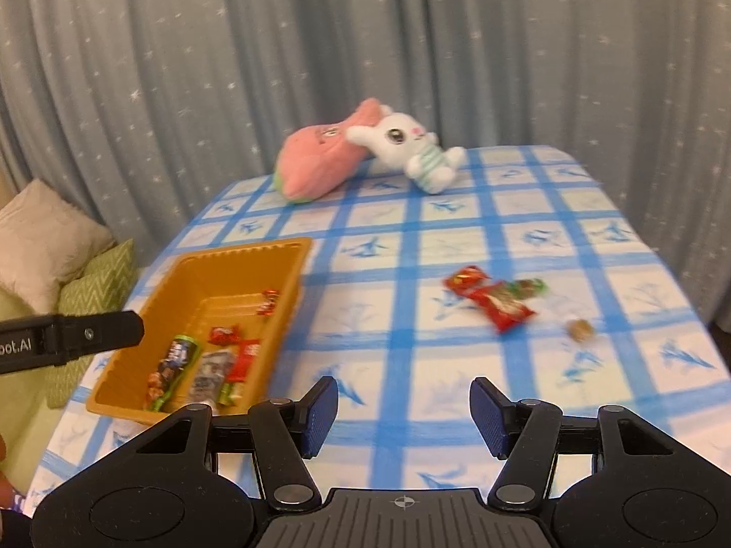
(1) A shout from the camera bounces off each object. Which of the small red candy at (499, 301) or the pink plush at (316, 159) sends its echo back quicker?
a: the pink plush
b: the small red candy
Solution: b
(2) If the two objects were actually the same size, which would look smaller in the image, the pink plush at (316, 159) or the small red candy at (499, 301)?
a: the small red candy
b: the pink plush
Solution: b
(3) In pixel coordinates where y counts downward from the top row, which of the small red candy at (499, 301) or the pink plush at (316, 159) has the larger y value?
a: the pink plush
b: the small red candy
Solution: b
